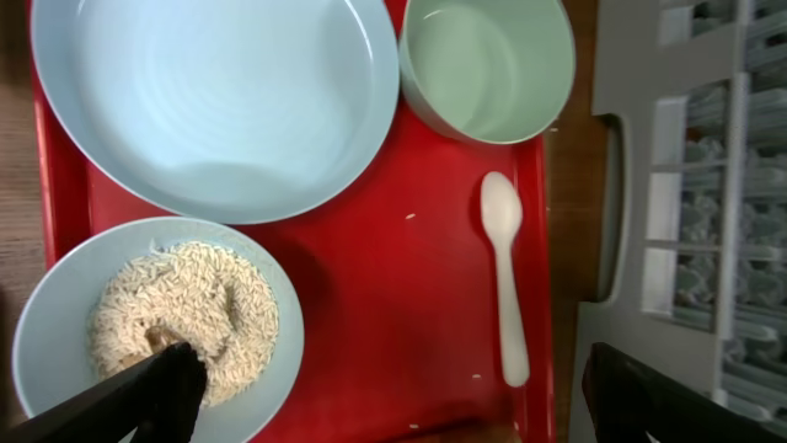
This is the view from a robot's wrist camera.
The depth of the white spoon at 501,204 is 28.8cm.
The approach depth from the fingertips to the small pale blue-white bowl at 53,368 is about 6.2cm.
Distance from the claw tips to the red tray at 389,270 is estimated at 17.2cm.
To be in line with the small pale blue-white bowl at 53,368, the fingertips should slide 15.5cm left.
